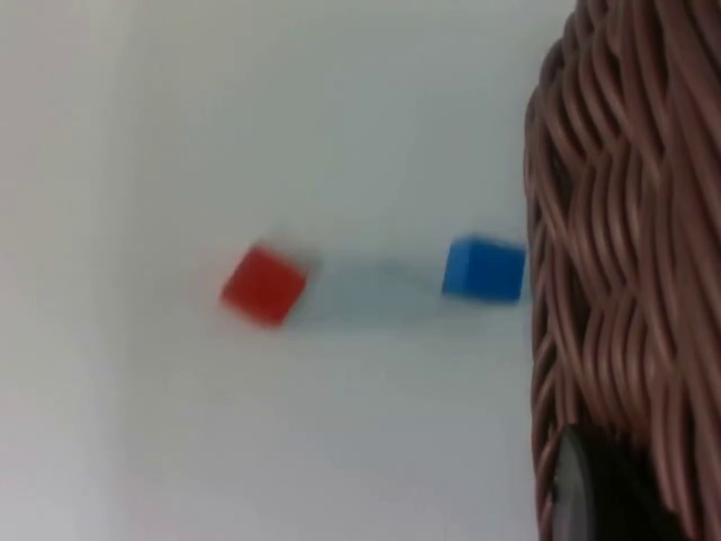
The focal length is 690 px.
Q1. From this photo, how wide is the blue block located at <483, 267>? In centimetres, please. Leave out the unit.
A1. 3.6

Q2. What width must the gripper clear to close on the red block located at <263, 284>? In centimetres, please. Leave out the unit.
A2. 3.0

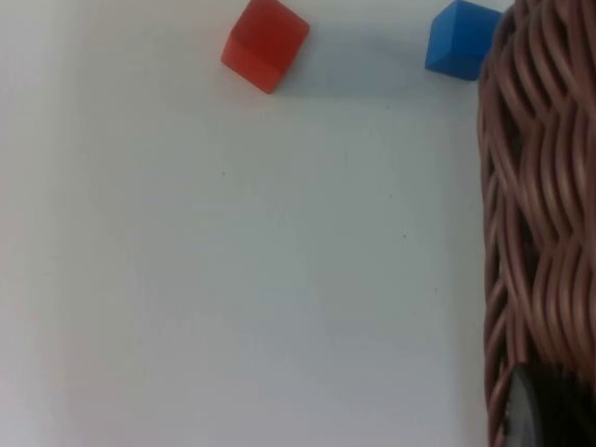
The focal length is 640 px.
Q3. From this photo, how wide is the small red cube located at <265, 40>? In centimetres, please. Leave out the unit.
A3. 3.0

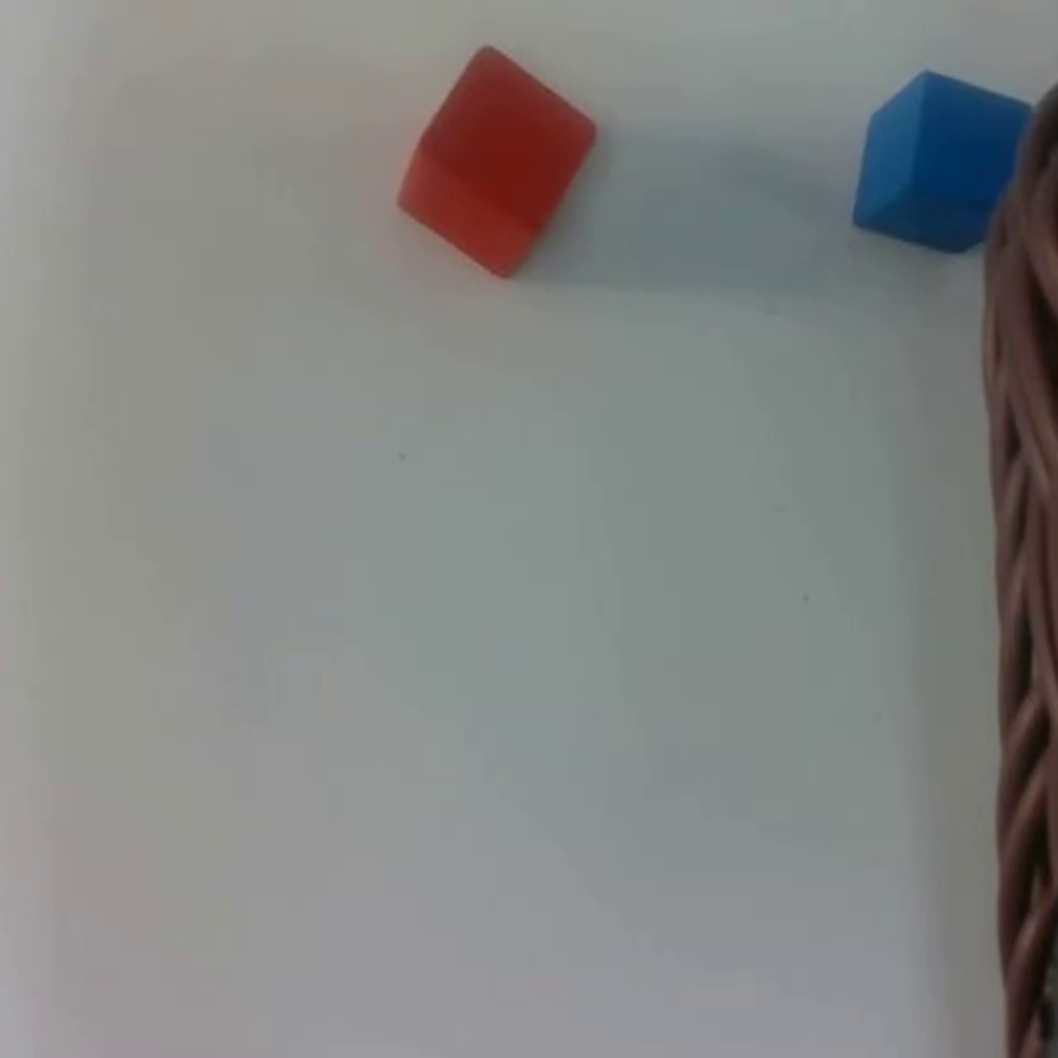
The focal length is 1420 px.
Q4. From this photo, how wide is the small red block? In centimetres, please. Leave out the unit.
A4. 3.0

